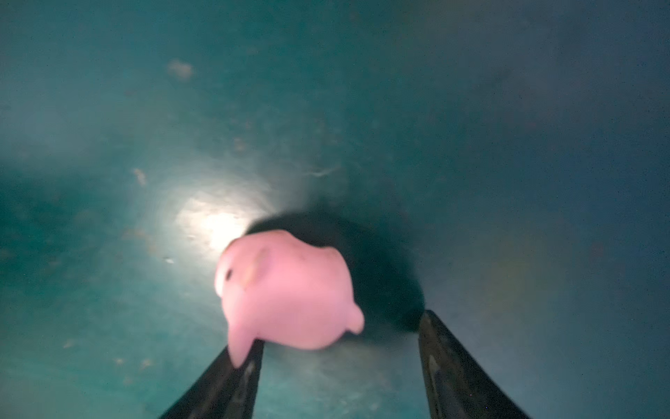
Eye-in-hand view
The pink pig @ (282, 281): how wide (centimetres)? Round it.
4 centimetres

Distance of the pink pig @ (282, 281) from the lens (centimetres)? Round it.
7 centimetres

